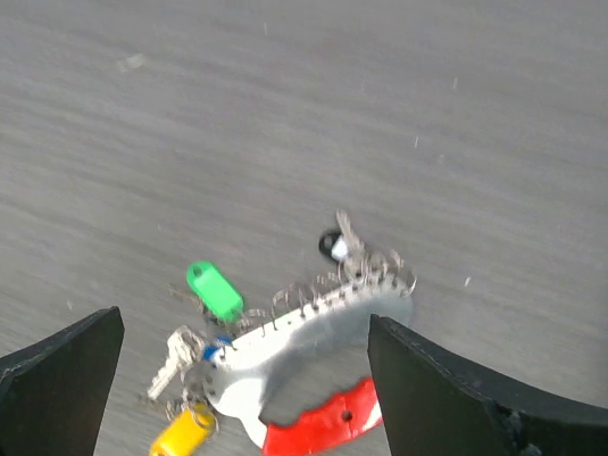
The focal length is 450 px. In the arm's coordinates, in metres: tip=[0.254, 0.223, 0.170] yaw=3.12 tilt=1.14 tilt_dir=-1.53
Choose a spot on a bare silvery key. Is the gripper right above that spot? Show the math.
Bare silvery key: pixel (171, 364)
Going straight down, the gripper lands at: (275, 358)
Gap right in the image ≈ -0.072 m
Gap up in the image ≈ -0.005 m
Image right, in the arm's axes = (cos(yaw), sin(yaw)) = (cos(3.12), sin(3.12)) = (-1.000, 0.022)
Image up, in the arm's axes = (-sin(yaw), cos(yaw)) = (-0.022, -1.000)
Move = gap right × image right + gap up × image up = -0.072 × (-1.000, 0.022) + (-0.005) × (-0.022, -1.000) = (0.072, 0.003) m
Goal = tip + move = (0.254, 0.223) + (0.072, 0.003) = (0.326, 0.226) m
Distance to move = √(0.072² + 0.003²) = 0.072 m
Lined up (within 0.02 m)? 0.072 ≥ 0.02, so no
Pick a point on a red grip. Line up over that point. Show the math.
Red grip: pixel (323, 420)
Going straight down, the gripper lands at: (275, 358)
Gap right in the image ≈ 0.030 m
Gap up in the image ≈ -0.039 m
Image right, in the arm's axes = (cos(yaw), sin(yaw)) = (cos(3.12), sin(3.12)) = (-1.000, 0.022)
Image up, in the arm's axes = (-sin(yaw), cos(yaw)) = (-0.022, -1.000)
Move = gap right × image right + gap up × image up = 0.030 × (-1.000, 0.022) + (-0.039) × (-0.022, -1.000) = (-0.029, 0.040) m
Goal = tip + move = (0.254, 0.223) + (-0.029, 0.040) = (0.225, 0.263) m
Distance to move = √((-0.029)² + 0.040²) = 0.049 m
Lined up before the move (within 0.02 m)? 0.049 ≥ 0.02, so no
